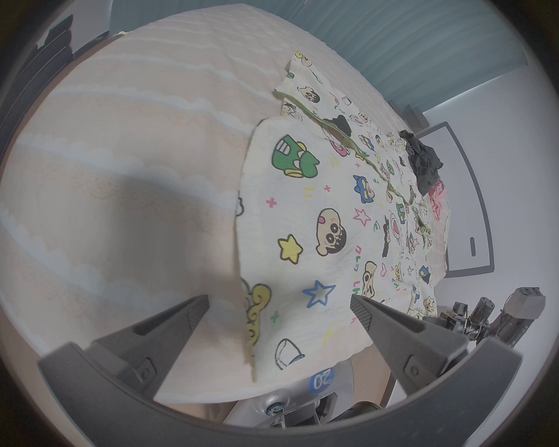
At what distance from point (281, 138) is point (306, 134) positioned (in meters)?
0.036

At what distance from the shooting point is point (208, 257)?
0.089m

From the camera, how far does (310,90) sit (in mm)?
193

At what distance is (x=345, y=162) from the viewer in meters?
0.172

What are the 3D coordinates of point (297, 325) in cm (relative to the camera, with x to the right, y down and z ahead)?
(1.4, 8.1, 10.4)

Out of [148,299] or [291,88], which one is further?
[291,88]

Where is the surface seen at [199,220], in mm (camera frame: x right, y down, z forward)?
(-53, -2, 91)

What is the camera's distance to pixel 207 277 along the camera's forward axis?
0.086 meters

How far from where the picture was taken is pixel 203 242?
0.295ft

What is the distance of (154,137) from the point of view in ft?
0.276

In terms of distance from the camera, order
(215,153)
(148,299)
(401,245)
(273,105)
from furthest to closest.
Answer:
(401,245), (273,105), (215,153), (148,299)

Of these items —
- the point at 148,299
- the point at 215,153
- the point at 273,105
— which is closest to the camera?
the point at 148,299

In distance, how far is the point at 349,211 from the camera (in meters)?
0.156

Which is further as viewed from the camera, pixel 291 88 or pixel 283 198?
pixel 291 88

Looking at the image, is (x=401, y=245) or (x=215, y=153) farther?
(x=401, y=245)

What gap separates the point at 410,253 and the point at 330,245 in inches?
11.33

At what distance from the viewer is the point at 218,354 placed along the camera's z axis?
0.251 feet

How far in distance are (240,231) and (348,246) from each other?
10.6 cm

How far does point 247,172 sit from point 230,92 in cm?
10.8

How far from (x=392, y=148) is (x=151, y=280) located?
59.0cm

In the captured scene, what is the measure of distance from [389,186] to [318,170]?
22.7cm

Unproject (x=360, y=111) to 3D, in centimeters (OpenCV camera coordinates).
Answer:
(21.0, -29.4, 30.6)

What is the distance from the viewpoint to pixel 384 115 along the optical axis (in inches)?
21.45
